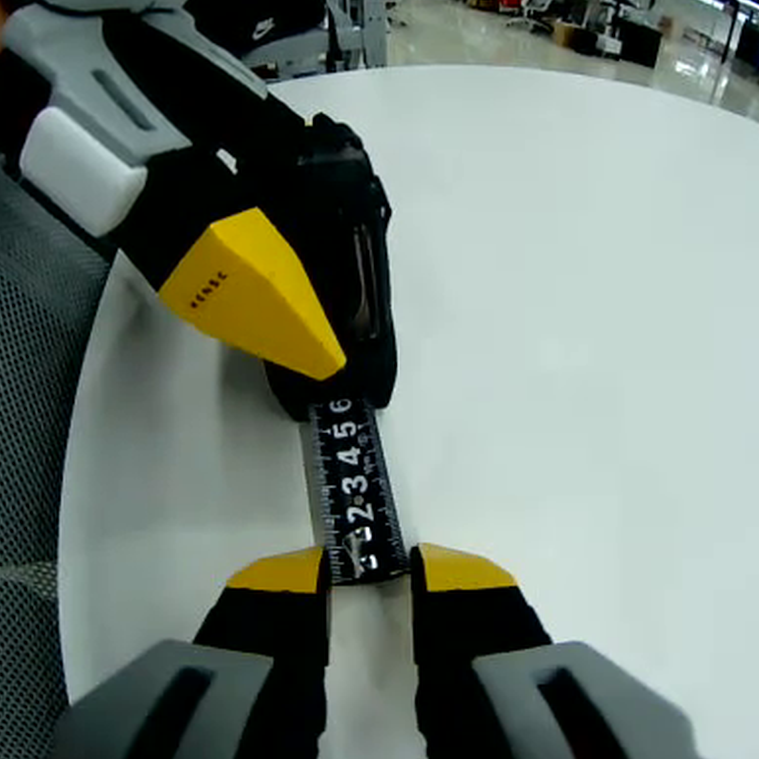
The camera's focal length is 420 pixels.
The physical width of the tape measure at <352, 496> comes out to 2.3 centimeters.
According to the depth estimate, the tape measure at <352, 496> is 11.9 centimeters from the camera.
